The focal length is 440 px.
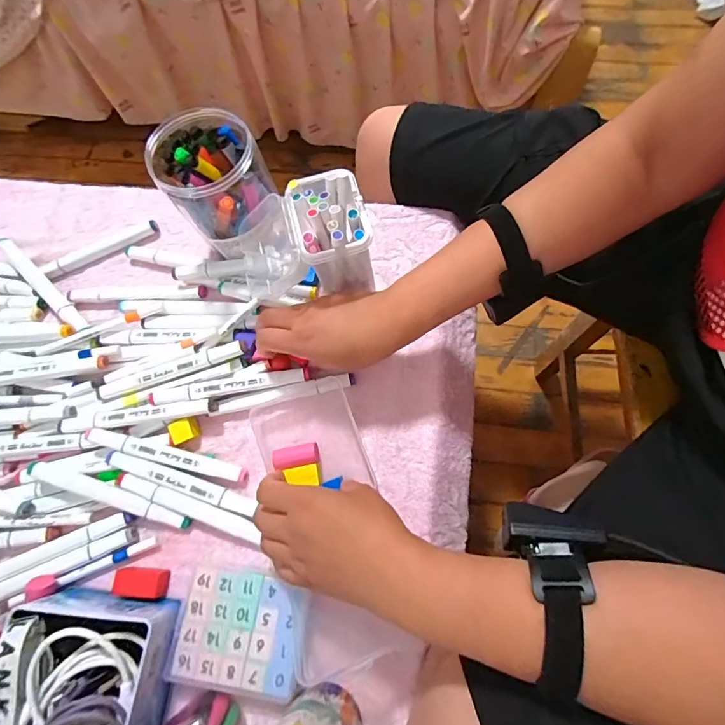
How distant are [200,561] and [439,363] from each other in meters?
0.291

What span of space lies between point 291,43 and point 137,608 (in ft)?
3.076

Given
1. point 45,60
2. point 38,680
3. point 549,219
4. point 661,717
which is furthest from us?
point 45,60

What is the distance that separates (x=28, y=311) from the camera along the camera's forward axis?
1.723 ft

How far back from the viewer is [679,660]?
0.242m

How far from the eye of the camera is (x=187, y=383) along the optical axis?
464mm

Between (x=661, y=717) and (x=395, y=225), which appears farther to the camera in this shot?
(x=395, y=225)

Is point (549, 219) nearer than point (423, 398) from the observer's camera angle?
Yes

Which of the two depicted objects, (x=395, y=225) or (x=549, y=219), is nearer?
(x=549, y=219)

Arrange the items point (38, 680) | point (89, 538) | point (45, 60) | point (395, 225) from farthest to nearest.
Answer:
point (45, 60)
point (395, 225)
point (89, 538)
point (38, 680)

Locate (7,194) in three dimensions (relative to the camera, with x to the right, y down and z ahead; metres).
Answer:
(-0.446, -0.216, 0.581)

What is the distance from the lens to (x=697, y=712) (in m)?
0.236

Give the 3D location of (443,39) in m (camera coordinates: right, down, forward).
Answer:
(0.155, -0.611, 0.771)

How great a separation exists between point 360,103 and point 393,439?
2.708ft

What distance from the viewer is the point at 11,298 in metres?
0.529

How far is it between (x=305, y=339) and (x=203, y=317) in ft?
0.518

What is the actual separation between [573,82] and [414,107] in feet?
1.908

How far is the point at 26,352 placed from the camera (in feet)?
1.646

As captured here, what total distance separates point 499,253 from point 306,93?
2.627 ft

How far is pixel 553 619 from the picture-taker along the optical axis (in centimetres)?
26.9

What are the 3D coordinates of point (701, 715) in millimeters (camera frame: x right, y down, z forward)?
(176, 180, 236)

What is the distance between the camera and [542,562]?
0.952 ft

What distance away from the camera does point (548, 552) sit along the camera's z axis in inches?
12.29
